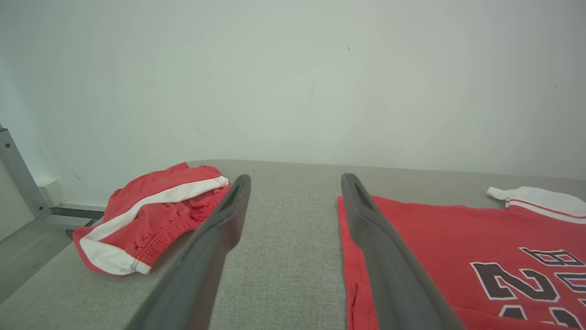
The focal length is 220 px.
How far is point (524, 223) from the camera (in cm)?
29.7
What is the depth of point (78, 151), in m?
0.677
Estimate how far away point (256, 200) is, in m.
0.344
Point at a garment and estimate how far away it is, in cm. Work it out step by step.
Pixel: (167, 200)
Opposite edges: (91, 268), (204, 166)
Size in the image = √((204 − 91)² + (268 − 166)²) = 152 px
Physical size ≈ 21.3 cm
Distance from the camera = focal length × physical size ÷ size in the image = 220 × 21.3 ÷ 152 = 30.8 cm
